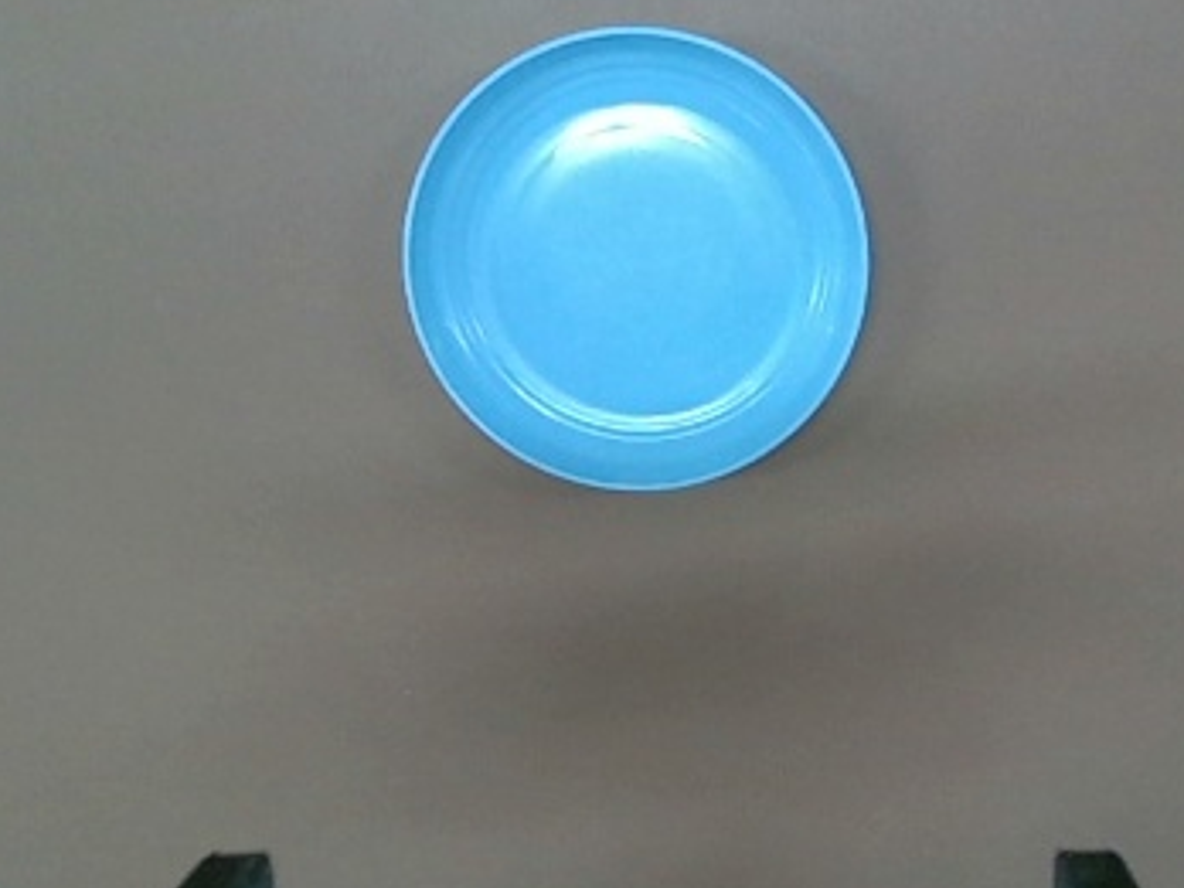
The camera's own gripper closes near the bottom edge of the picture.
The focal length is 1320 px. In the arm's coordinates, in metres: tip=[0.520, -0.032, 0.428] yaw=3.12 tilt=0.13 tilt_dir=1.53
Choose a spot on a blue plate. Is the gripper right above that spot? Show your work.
Blue plate: at (631, 246)
Going straight down, the gripper lands at: (730, 311)
Offset right in the image ~ -0.042 m
Offset up in the image ~ 0.030 m
Image right, in the arm's axes = (cos(yaw), sin(yaw)) = (cos(3.12), sin(3.12)) = (-1.000, 0.022)
Image up, in the arm's axes = (-sin(yaw), cos(yaw)) = (-0.022, -1.000)
Move = offset right * image right + offset up * image up = -0.042 * (-1.000, 0.022) + 0.030 * (-0.022, -1.000) = (0.041, -0.031) m
Goal = tip + move = (0.520, -0.032) + (0.041, -0.031) = (0.561, -0.063) m
Distance to move = sqrt(0.041**2 + (-0.031)**2) = 0.051 m
Lined up (within 0.02 m)? 0.051 >= 0.02, so no
